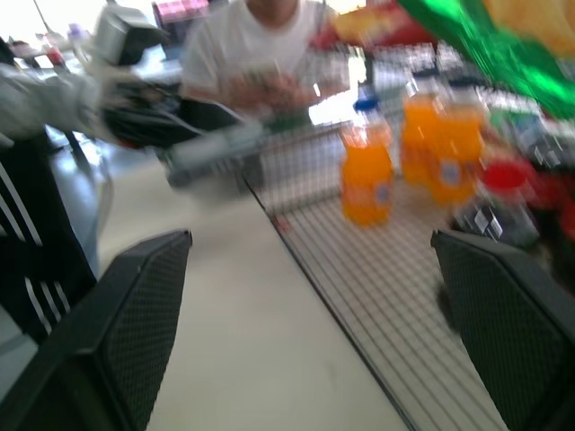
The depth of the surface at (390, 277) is 37.4 centimetres.
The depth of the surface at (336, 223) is 46.1 centimetres.
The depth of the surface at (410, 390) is 27.3 centimetres.
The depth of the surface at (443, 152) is 42.6 centimetres.
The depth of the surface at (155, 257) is 7.6 centimetres.
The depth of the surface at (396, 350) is 30.4 centimetres.
